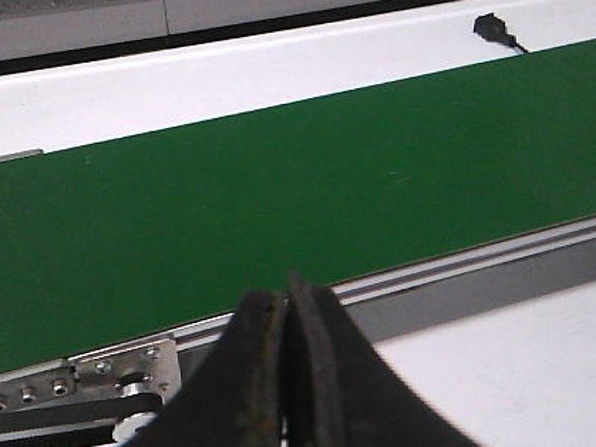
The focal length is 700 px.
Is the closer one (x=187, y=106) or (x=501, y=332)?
(x=501, y=332)

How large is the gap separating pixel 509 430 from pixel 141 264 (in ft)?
0.72

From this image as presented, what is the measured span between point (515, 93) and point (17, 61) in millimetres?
412

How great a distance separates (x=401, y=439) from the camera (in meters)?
0.07

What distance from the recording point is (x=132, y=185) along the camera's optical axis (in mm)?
418

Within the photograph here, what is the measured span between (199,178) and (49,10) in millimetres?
249

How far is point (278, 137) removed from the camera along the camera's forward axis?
17.59 inches

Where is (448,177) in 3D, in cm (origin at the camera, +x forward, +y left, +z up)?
(42.4, -9.1, 2.8)

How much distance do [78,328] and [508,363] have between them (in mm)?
244

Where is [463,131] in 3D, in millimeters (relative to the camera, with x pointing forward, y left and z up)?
(450, -107, 59)

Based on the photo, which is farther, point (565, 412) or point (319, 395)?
point (565, 412)

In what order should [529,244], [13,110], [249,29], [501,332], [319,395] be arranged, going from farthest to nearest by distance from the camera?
[249,29], [13,110], [501,332], [529,244], [319,395]

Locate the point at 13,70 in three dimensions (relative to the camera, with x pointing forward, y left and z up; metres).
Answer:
(0.598, 0.248, 0.133)

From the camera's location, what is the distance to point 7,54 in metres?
0.59

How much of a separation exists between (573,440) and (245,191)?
0.743 ft

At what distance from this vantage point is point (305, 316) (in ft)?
0.36

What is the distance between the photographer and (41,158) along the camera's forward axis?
1.416 feet

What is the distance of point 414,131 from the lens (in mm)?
450

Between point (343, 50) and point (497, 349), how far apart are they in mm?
312

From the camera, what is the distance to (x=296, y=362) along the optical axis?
111 millimetres

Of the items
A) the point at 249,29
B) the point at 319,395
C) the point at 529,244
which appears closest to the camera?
the point at 319,395

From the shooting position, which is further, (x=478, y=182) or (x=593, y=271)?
(x=593, y=271)

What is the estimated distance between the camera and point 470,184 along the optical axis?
0.42 metres
